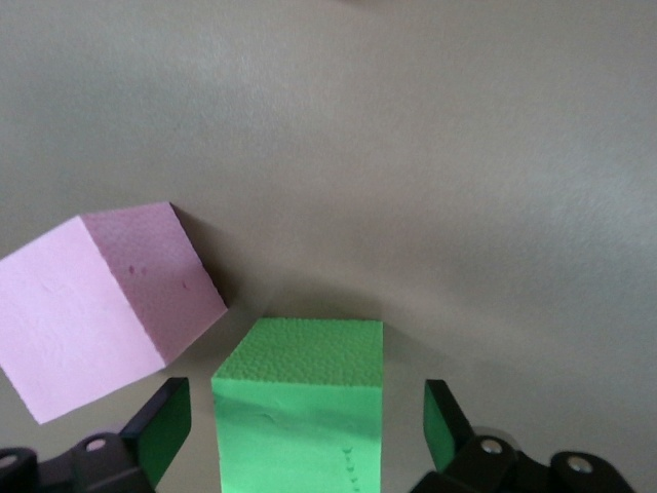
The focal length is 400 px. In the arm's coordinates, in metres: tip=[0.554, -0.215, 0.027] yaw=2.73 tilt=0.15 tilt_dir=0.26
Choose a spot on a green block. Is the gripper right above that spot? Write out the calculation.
Green block: at (298, 406)
Going straight down, the gripper lands at: (306, 401)
Error right in the image ≈ 0.003 m
Error up in the image ≈ 0.014 m
Image right, in the arm's axes = (cos(yaw), sin(yaw)) = (cos(2.73), sin(2.73)) = (-0.916, 0.400)
Image up, in the arm's axes = (-sin(yaw), cos(yaw)) = (-0.400, -0.916)
Move = error right × image right + error up × image up = 0.003 × (-0.916, 0.400) + 0.014 × (-0.400, -0.916) = (-0.008, -0.012) m
New position = tip + move = (0.554, -0.215) + (-0.008, -0.012) = (0.546, -0.227) m
Length of the move = √((-0.008)² + (-0.012)²) = 0.014 m
Lined up (within 0.02 m)? 0.014 < 0.02, so yes
